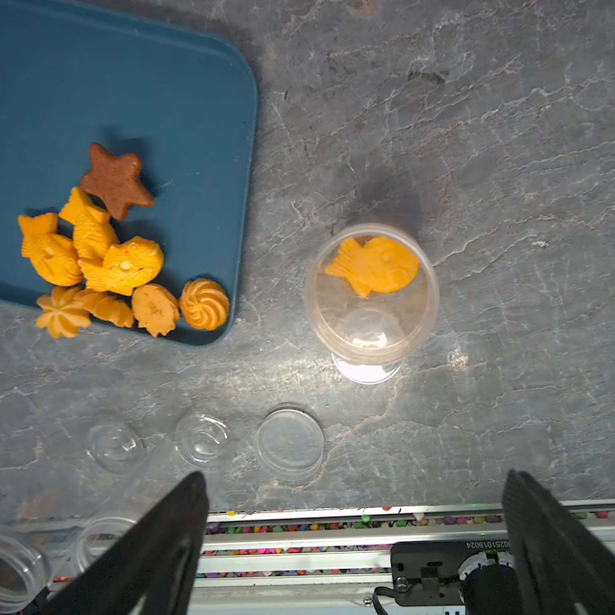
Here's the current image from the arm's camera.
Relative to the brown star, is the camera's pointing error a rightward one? Yes
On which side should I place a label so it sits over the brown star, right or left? Left
